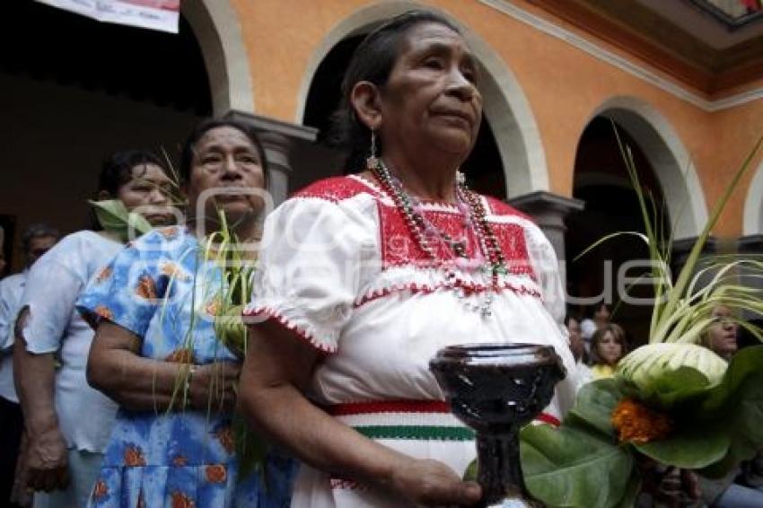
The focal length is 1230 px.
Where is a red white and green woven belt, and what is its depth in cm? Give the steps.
Position in the image: (409, 420)
Edge pixels: (328, 413), (556, 425)
Size in the image = √((556 - 328)² + (425 - 413)²) = 228 px
True size ≈ 33.6 cm
Distance from the camera = focal length · true size / size in the image = 1230 · 33.6 / 228 = 181.3 cm
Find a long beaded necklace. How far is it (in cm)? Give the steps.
Position in the image: (454, 245)
Edge pixels: (370, 157), (497, 279)
Size in the image = √((497 - 370)² + (279 - 157)²) = 176 px
True size ≈ 28.5 cm
Distance from the camera = focal length · true size / size in the image = 1230 · 28.5 / 176 = 199.2 cm
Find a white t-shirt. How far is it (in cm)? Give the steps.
Position in the image: (69, 333)
Edge pixels: (62, 240), (80, 448)
Size in the image = √((80 - 62)² + (448 - 240)²) = 209 px
True size ≈ 51.5 cm
Distance from the camera = focal length · true size / size in the image = 1230 · 51.5 / 209 = 303.1 cm
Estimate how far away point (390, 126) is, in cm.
202.7
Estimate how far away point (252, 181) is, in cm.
261.2
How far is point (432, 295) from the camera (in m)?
1.840
